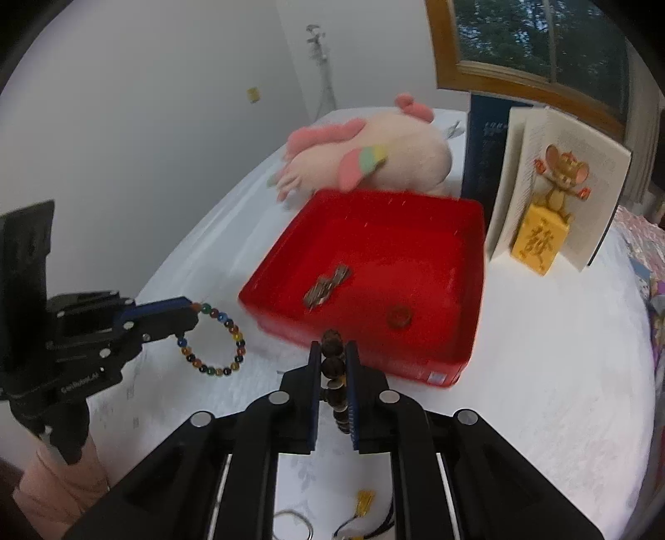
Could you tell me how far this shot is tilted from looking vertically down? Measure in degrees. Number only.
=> 44
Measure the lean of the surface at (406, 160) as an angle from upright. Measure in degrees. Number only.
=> 16
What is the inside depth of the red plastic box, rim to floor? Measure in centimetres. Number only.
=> 6
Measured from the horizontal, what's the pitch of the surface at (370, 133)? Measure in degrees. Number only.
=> 37
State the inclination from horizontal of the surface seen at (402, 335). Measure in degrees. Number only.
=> 2
